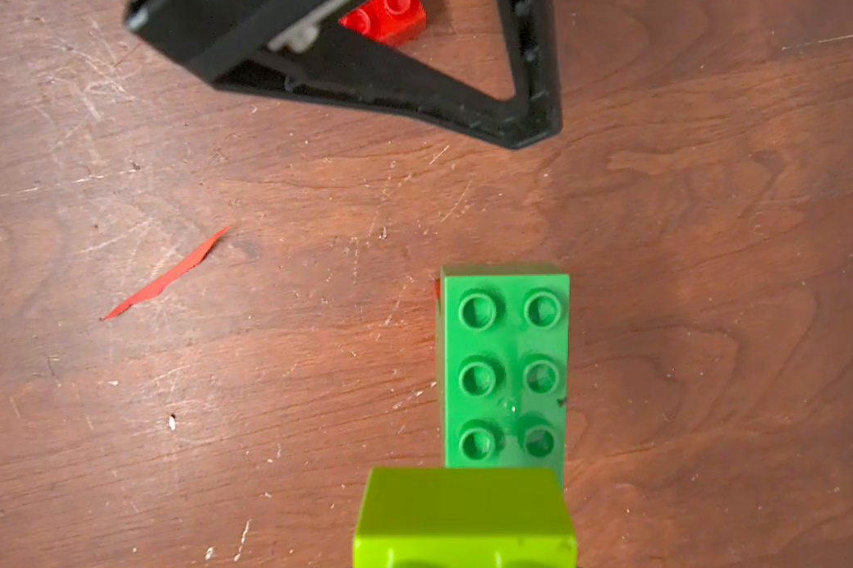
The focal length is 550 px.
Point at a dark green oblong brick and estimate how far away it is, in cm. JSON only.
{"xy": [506, 373], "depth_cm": 14.1}
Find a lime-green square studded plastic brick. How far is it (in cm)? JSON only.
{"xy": [465, 538], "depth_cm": 8.0}
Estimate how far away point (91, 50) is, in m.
0.207
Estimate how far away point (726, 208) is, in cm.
23.7
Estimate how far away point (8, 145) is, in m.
0.211
